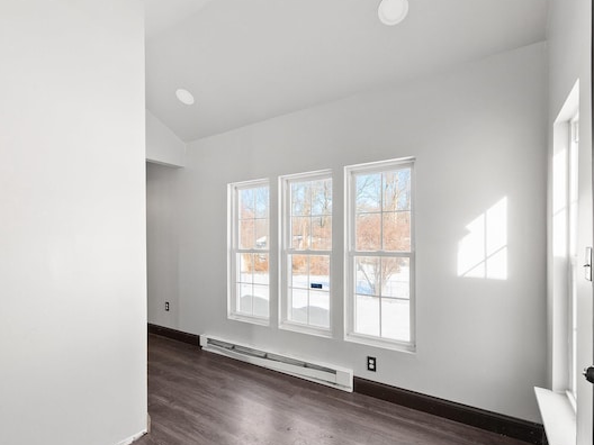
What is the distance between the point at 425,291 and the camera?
8.30 ft

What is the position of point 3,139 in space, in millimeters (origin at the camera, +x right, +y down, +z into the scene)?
(-1446, -407, 1581)

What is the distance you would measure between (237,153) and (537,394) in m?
3.18

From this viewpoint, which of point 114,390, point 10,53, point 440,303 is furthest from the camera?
point 440,303

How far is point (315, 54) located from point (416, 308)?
212cm

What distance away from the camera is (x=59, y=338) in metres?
1.76

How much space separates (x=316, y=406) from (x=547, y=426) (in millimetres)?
1491

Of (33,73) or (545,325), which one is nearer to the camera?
(33,73)

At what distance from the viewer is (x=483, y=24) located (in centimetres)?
215

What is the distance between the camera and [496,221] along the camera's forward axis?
7.49ft

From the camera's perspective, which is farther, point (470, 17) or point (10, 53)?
point (470, 17)

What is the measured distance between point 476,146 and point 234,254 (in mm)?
2593

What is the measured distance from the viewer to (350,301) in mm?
2966

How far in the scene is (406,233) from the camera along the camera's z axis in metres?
2.73

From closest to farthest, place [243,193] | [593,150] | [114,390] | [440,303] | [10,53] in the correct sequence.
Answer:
[593,150] → [10,53] → [114,390] → [440,303] → [243,193]

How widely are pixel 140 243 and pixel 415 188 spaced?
2.05 meters

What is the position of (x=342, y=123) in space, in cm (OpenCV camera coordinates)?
(40, -88, 296)

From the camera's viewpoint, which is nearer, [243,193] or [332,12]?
[332,12]

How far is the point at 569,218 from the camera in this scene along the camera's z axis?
6.22 feet

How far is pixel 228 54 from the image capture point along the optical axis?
282 centimetres

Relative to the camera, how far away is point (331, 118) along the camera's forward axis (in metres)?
3.02

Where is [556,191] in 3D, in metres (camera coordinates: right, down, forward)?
(1.44, -0.17, 1.91)

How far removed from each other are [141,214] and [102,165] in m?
0.38
